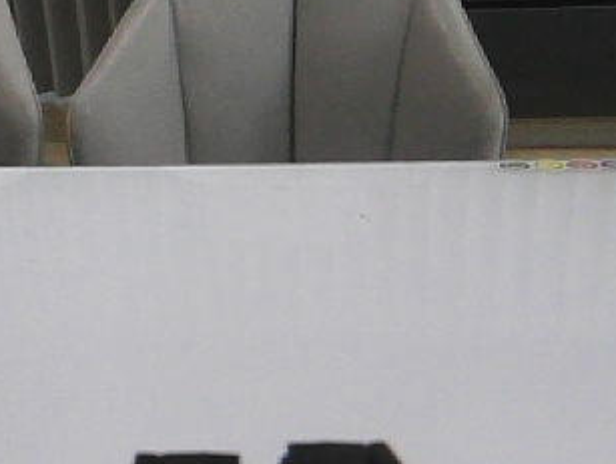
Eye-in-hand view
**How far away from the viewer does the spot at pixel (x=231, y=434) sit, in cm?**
48.7 centimeters.

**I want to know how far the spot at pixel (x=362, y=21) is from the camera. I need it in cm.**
115.1 centimeters.

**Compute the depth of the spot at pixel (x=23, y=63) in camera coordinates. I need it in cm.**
111.3 centimeters.

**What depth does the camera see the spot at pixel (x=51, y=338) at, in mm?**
583 millimeters.

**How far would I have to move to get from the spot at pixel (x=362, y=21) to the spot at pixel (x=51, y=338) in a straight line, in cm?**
68.0 centimeters.

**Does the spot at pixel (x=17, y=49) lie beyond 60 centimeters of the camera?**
Yep.

